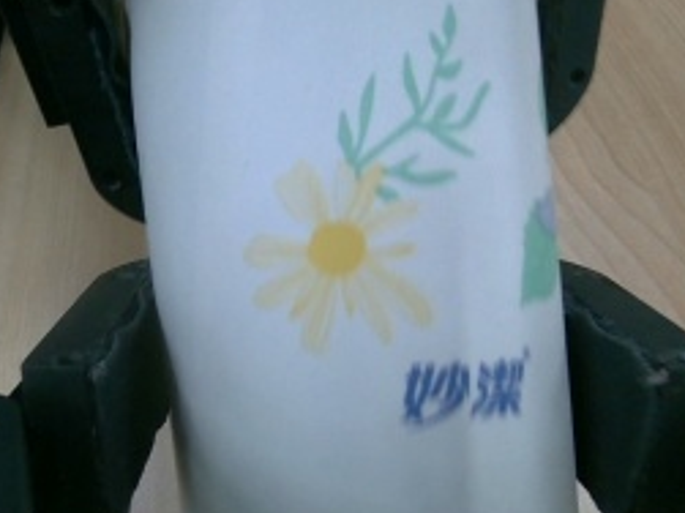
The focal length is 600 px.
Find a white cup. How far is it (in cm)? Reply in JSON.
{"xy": [339, 61], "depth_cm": 6.3}
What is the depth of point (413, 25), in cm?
6.3
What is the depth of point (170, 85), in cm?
6.9
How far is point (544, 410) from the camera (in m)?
0.070
